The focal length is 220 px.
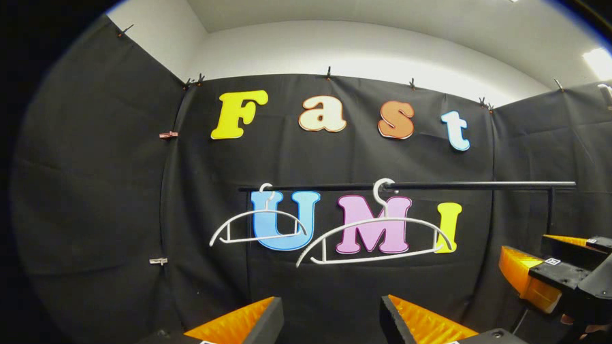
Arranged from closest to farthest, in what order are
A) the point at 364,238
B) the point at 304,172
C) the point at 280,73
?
the point at 364,238 < the point at 304,172 < the point at 280,73

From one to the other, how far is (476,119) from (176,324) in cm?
226.7

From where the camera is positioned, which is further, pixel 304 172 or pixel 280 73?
pixel 280 73

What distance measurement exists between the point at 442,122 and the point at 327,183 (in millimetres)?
766

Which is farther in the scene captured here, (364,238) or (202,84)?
(202,84)

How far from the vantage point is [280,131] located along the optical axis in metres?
1.081

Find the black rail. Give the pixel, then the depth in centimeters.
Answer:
[415,185], 39.2 centimeters

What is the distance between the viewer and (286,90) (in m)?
1.127

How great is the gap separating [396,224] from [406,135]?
52.3 centimetres

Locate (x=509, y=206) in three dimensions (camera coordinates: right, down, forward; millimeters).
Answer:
(1132, 171, 806)

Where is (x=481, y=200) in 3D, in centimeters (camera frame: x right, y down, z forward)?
(97.2, 14.5, 91.4)

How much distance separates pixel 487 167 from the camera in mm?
947

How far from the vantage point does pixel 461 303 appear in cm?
80.0

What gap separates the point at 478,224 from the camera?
2.921 ft

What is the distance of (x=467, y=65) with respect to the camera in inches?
45.15

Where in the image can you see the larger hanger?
[374, 236]

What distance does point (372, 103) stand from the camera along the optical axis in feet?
3.562

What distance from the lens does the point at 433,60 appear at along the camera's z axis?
116.7 centimetres

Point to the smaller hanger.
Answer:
[258, 230]

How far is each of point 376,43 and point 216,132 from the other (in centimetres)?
124.3
